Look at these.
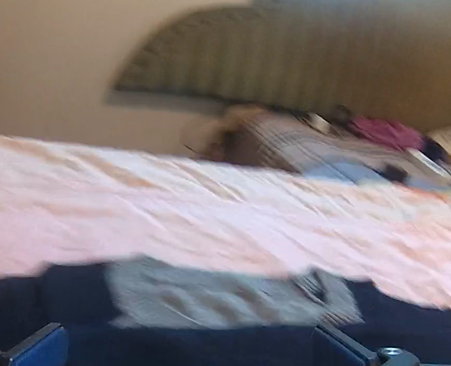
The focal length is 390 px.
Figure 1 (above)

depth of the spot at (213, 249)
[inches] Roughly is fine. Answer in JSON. {"value_in": 14}
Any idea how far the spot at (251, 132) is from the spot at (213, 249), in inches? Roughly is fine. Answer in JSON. {"value_in": 30}
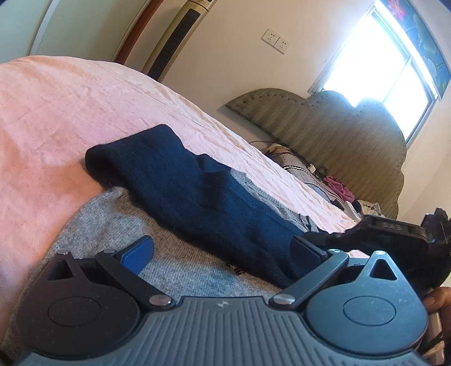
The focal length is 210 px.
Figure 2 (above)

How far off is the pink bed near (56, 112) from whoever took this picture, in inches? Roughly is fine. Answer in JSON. {"value_in": 7}
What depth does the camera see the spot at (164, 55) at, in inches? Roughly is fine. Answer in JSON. {"value_in": 34}
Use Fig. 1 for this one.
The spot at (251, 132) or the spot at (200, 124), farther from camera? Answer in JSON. {"value": "spot at (200, 124)"}
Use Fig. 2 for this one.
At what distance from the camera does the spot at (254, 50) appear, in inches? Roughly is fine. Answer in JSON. {"value_in": 41}
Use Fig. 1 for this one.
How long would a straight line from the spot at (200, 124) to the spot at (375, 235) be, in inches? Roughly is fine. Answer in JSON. {"value_in": 36}
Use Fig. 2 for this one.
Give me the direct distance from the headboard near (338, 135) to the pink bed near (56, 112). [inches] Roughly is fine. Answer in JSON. {"value_in": 59}
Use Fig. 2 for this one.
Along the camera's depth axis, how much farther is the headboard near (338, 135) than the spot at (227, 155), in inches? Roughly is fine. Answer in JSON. {"value_in": 34}
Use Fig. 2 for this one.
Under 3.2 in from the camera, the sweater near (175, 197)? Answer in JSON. {"value": false}
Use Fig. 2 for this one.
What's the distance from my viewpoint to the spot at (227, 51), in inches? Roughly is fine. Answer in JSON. {"value_in": 41}
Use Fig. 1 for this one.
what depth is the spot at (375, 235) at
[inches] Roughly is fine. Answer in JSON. {"value_in": 19}
